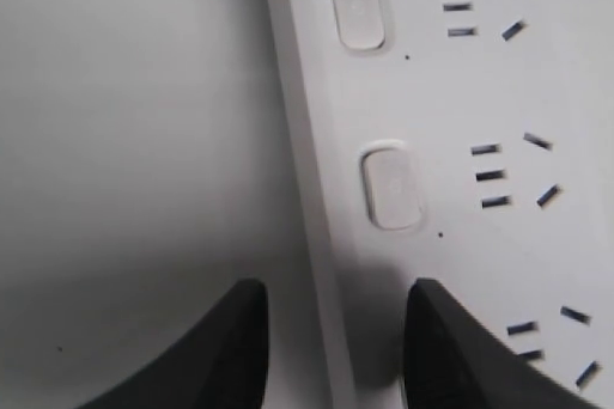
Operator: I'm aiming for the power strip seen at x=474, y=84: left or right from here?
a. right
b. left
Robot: a. right
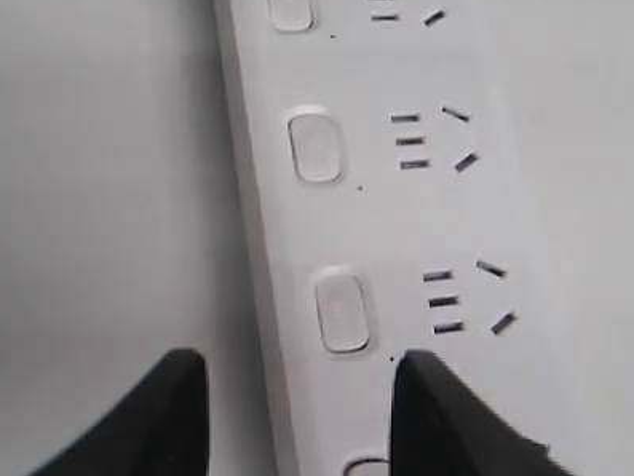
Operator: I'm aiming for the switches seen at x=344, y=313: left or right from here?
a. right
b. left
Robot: a. right
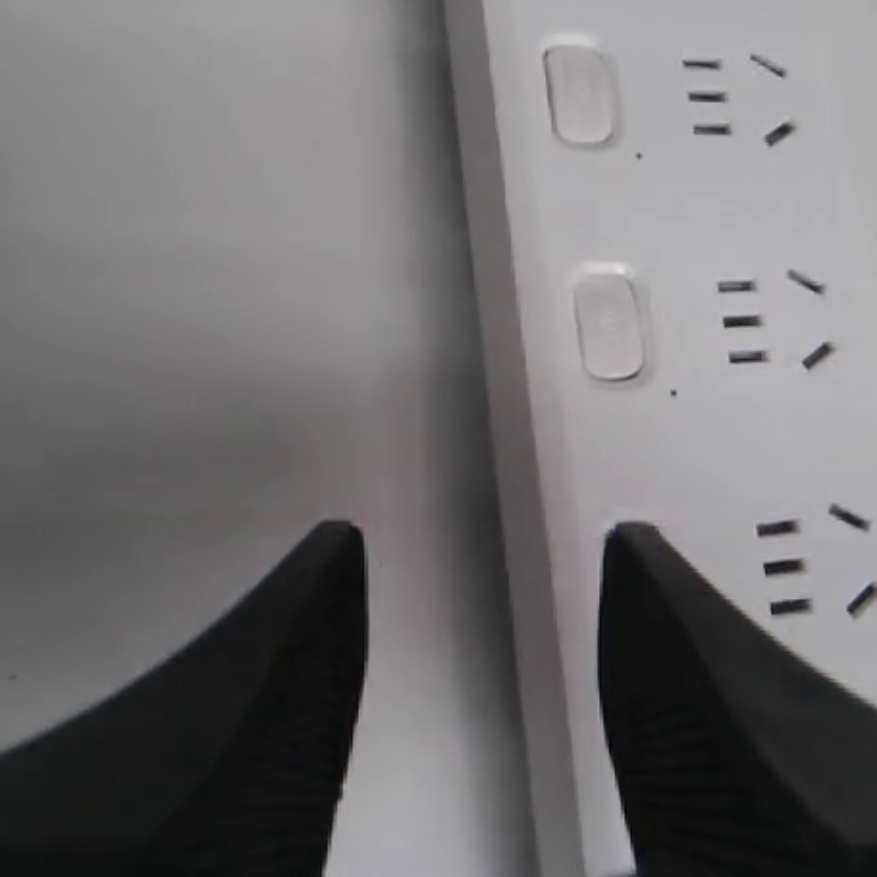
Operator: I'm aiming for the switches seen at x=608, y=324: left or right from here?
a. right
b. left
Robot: a. right
